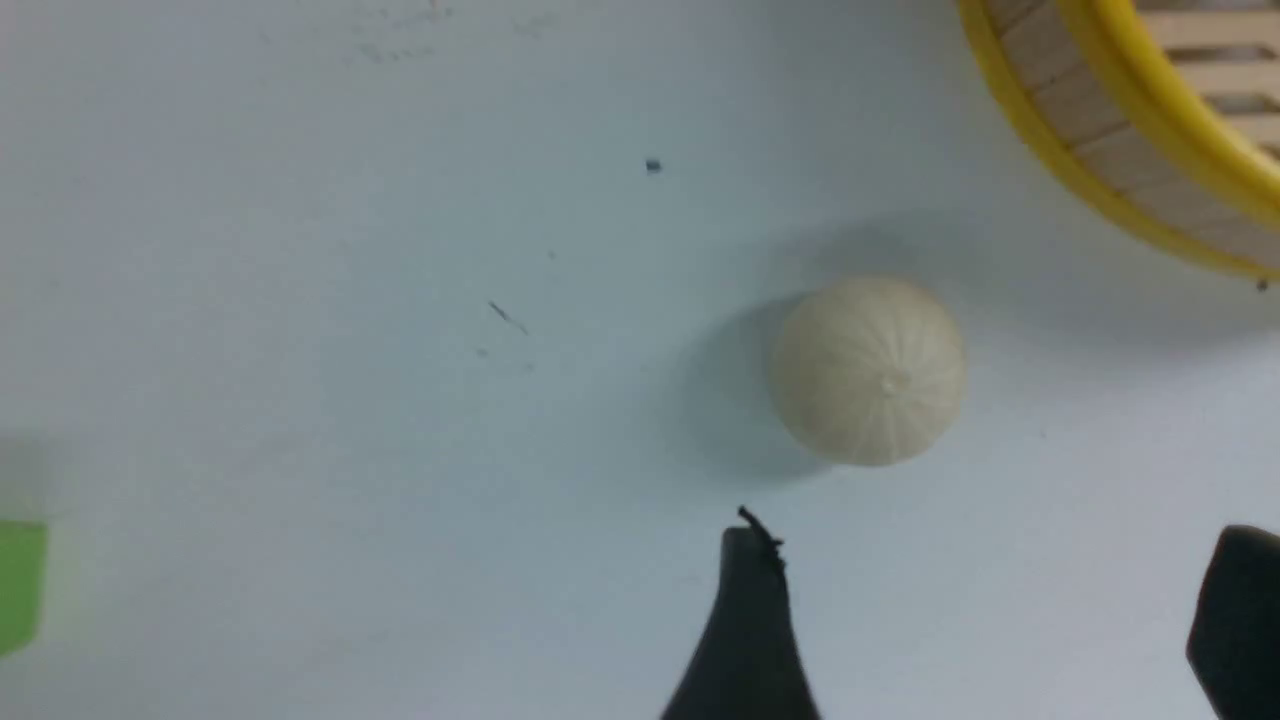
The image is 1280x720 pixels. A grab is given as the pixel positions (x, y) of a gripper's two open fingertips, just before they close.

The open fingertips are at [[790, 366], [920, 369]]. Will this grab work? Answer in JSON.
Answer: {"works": false, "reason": "too_narrow"}

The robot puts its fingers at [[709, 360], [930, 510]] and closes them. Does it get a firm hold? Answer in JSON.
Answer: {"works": false, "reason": "slips"}

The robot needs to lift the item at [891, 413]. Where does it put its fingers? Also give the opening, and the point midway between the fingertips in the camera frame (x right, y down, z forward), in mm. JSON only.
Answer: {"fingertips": [[852, 241], [859, 497]], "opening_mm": 72, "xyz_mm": [59, -1, 252]}

